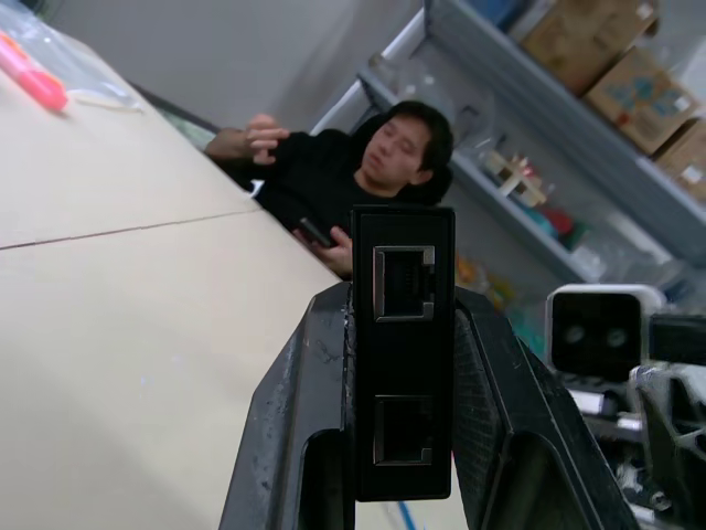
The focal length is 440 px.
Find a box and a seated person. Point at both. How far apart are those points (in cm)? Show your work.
Box: at (402, 331), depth ~ 8.3 cm
Seated person: at (382, 165), depth ~ 103.0 cm
Difference in the image plane ~ 26.1 cm
Depth difference = 103.0 - 8.3 = 94.7 cm
Distance = sqrt(difference in the image plane**2 + depth difference**2) = sqrt(26.1**2 + 94.7**2) = 98.2 cm
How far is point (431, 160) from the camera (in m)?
1.050
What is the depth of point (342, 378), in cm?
6.5
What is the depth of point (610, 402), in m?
0.174
